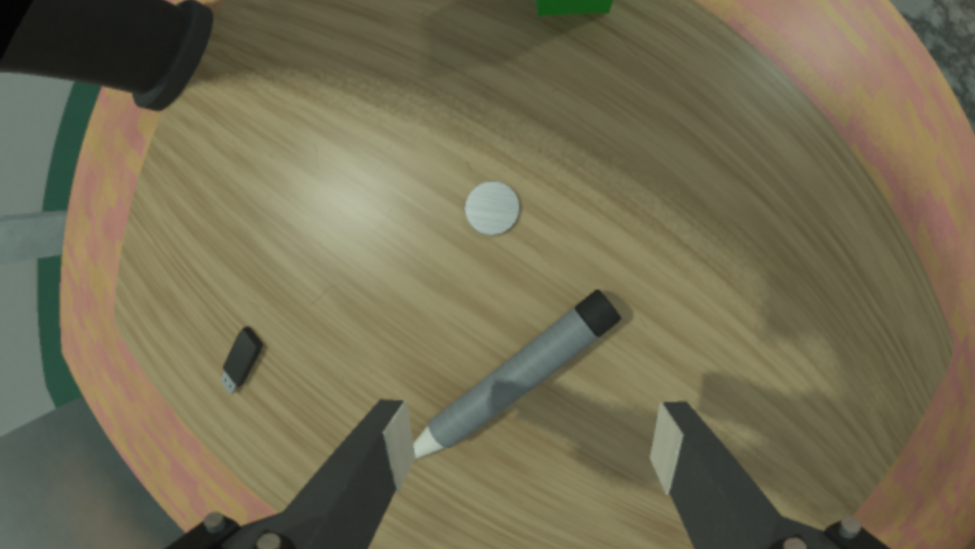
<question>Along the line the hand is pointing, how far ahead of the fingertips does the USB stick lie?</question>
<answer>Roughly 5.5 centimetres</answer>
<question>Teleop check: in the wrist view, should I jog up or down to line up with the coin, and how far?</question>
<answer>Up 6.9 centimetres</answer>
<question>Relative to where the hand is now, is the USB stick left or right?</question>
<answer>Left</answer>
